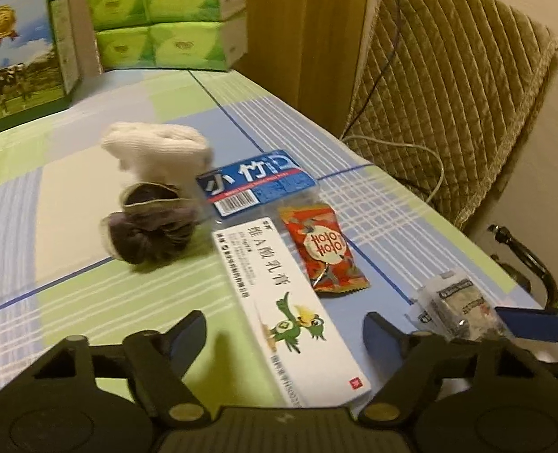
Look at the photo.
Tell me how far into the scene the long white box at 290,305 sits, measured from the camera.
16.9 cm

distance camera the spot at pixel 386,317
19.5 cm

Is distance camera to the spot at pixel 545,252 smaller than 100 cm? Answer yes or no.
Yes

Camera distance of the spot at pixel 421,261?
22.9 cm

